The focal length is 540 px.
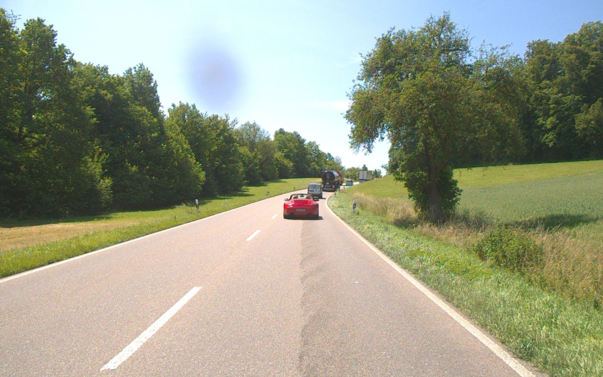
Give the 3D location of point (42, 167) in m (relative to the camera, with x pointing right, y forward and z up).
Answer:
(-25.74, 53.87, 2.00)

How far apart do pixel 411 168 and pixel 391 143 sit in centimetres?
353

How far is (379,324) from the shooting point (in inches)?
243

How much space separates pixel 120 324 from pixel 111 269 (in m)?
4.74

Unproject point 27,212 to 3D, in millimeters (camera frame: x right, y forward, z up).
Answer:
(-24828, 49147, -2093)

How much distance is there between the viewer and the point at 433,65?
80.8 ft

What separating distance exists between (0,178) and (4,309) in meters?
47.5

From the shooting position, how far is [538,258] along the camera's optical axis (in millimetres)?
13443

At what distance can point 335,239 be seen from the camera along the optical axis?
16664mm

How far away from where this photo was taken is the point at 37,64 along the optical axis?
52516 mm

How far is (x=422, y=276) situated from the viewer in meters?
9.21

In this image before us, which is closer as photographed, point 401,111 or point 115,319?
point 115,319

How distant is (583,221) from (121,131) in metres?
64.7

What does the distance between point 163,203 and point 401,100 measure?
60.7 m

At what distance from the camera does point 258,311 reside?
6820 millimetres

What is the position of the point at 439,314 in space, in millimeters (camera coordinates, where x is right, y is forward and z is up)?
(1717, 6631, -1491)

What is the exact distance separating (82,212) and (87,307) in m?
53.5

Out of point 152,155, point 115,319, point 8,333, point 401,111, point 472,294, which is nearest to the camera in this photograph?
point 8,333

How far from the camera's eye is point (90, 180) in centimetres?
5915

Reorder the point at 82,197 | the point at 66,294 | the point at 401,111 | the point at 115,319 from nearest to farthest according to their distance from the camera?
the point at 115,319, the point at 66,294, the point at 401,111, the point at 82,197

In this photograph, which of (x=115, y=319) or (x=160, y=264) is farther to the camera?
(x=160, y=264)

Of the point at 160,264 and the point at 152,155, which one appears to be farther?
the point at 152,155

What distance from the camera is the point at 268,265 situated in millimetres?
10947
